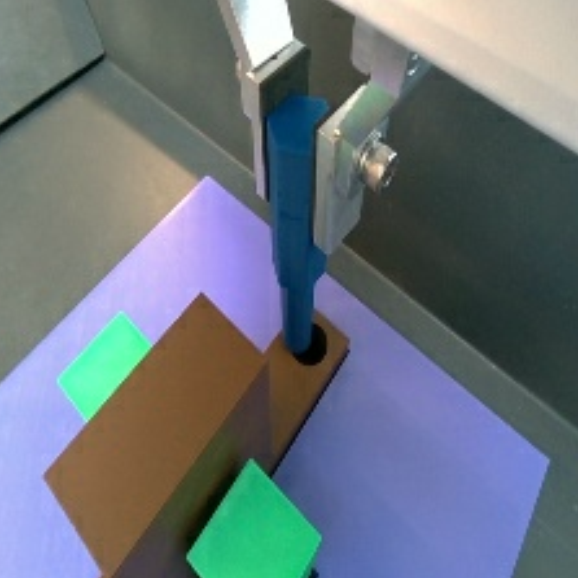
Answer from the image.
Q1. At what distance from the camera does the green block seen at [257, 540] appear?
a: 18 cm
b: 12 cm
c: 9 cm
A1. b: 12 cm

Q2. distance from camera to the brown board seen at [180, 436]?
a: 11 cm
b: 20 cm
A2. a: 11 cm

Q3. How far back from the lens is the surface at [250, 423]?
a: 13 cm
b: 7 cm
c: 2 cm
d: 4 cm
A3. a: 13 cm

Q4. Find the distance between the surface at [94, 110] and the camera.
a: 38 cm
b: 109 cm
c: 184 cm
d: 65 cm
A4. a: 38 cm

Q5. Which one's nearer, the surface at [426, 454] or the surface at [195, 439]?
a: the surface at [195, 439]
b: the surface at [426, 454]
A5. a: the surface at [195, 439]

